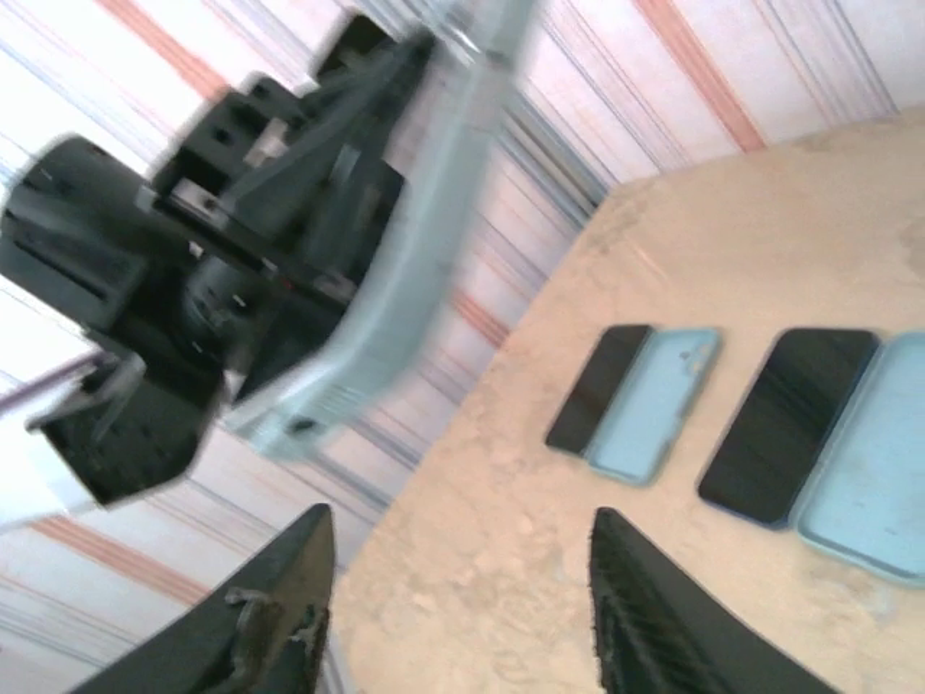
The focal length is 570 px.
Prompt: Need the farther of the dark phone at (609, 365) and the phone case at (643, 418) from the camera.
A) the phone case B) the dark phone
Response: B

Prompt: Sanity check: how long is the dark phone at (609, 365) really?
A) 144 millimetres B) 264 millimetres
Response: A

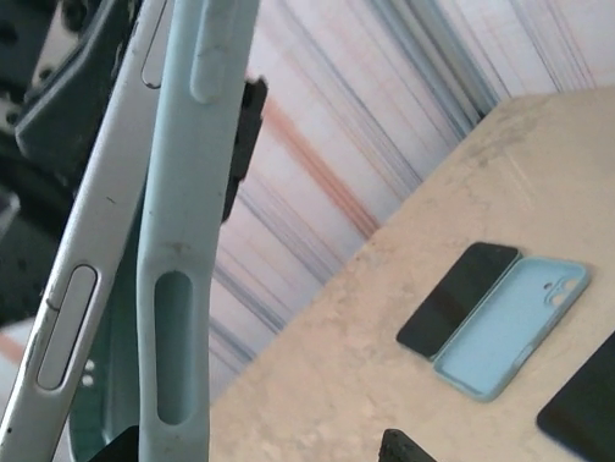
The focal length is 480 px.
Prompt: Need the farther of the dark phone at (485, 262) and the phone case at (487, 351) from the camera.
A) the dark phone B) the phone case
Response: A

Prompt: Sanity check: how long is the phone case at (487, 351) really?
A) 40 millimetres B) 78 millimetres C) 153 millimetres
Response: C

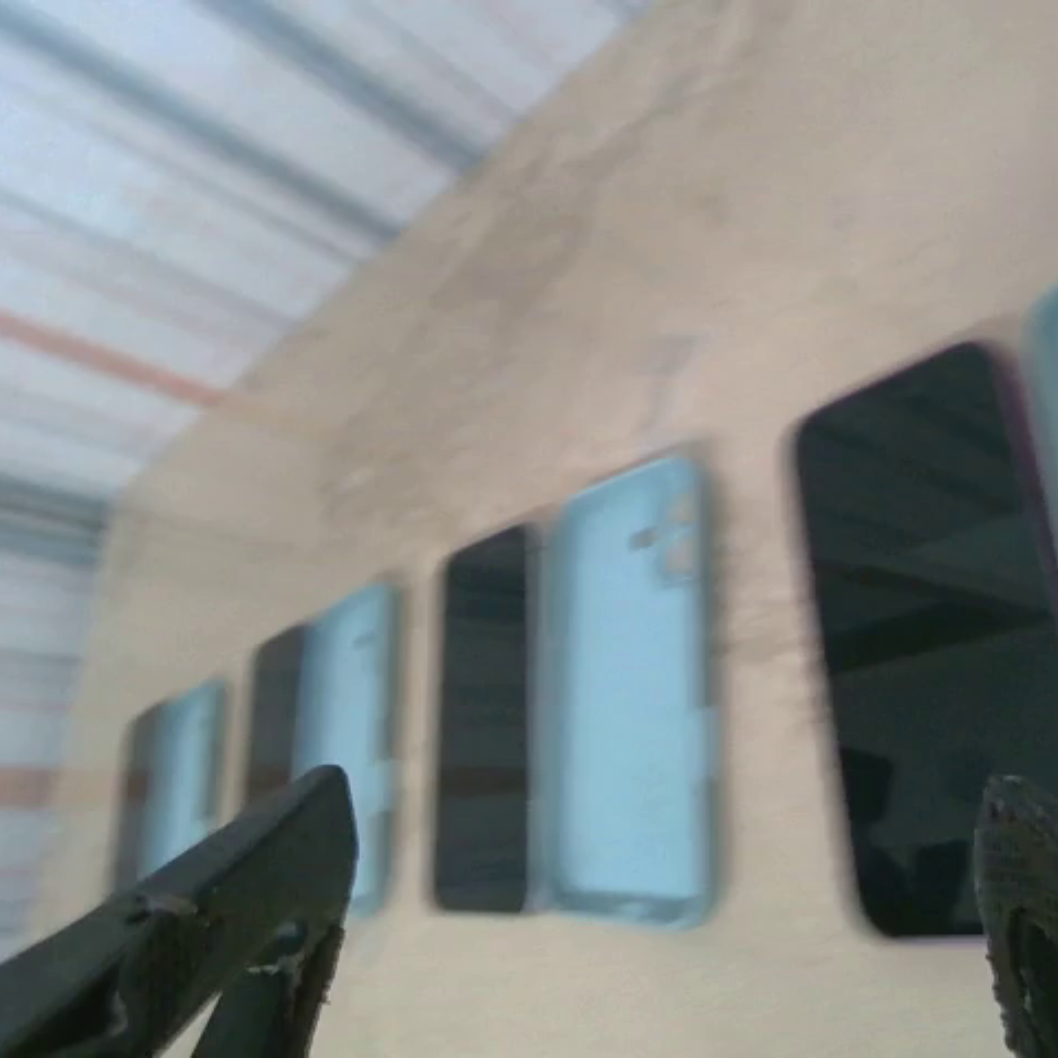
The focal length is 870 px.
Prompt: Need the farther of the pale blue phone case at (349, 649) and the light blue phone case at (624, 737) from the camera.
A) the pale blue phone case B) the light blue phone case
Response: A

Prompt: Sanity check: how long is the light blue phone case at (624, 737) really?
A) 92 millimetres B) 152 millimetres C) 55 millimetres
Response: B

